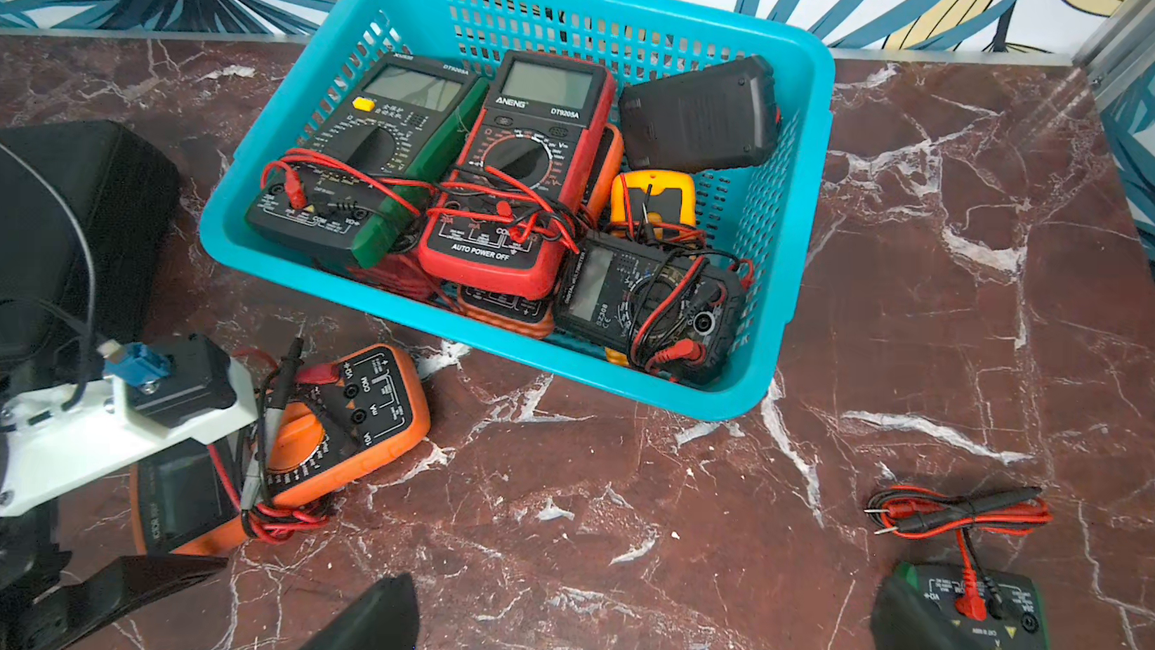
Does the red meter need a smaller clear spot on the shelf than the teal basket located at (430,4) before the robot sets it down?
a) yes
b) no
a)
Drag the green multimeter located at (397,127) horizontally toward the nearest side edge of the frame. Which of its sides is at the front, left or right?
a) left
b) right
a)
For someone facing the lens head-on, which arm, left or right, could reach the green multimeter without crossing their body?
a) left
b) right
b)
